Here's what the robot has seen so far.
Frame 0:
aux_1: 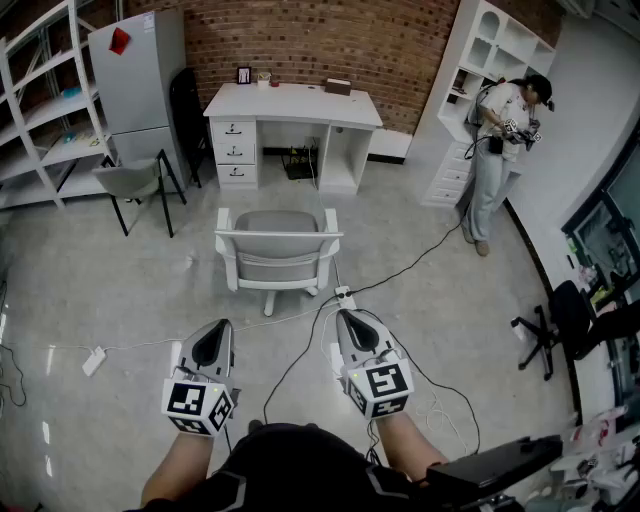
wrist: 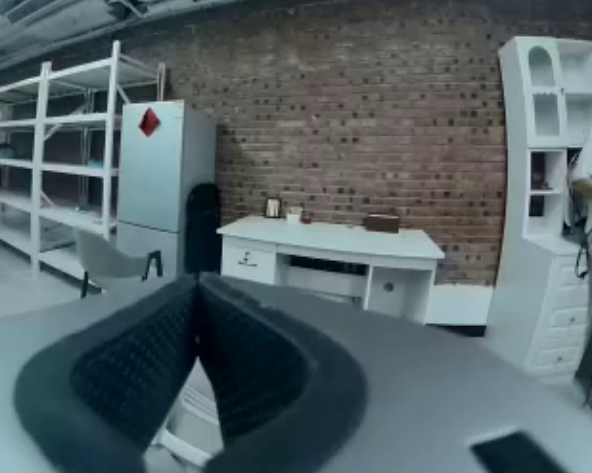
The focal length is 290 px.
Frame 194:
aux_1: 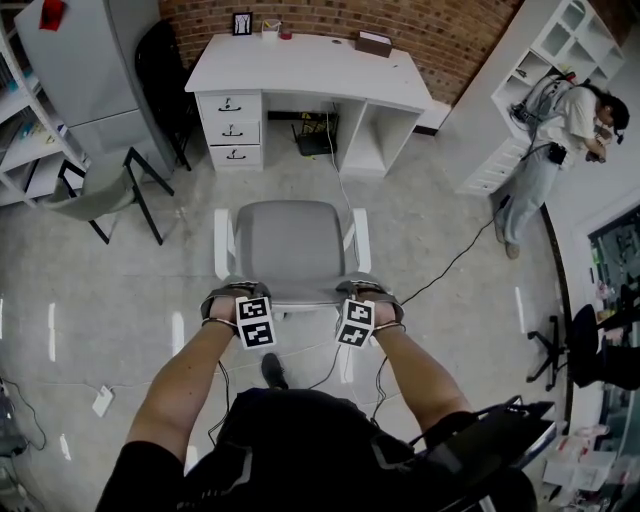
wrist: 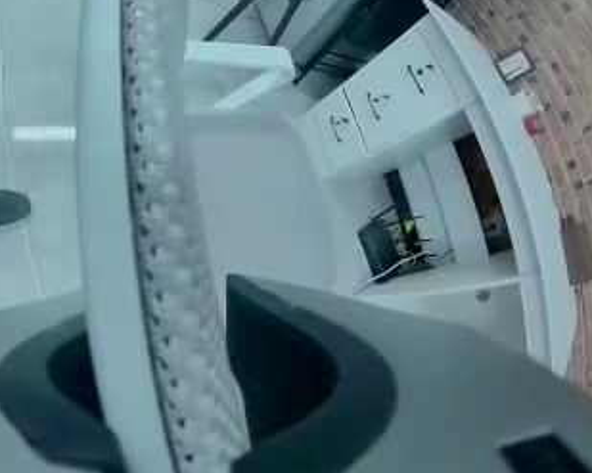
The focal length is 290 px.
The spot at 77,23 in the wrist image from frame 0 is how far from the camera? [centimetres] Around 174cm
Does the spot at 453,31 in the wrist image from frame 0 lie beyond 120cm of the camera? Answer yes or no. Yes
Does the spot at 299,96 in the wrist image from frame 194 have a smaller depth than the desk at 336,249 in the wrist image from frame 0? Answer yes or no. Yes
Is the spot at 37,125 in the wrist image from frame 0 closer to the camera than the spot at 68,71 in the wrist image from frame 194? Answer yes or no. No
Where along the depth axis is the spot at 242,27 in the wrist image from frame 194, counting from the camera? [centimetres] Around 118cm
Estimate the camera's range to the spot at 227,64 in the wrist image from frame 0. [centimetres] Around 194cm
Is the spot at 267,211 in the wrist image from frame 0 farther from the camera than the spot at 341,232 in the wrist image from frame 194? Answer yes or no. Yes
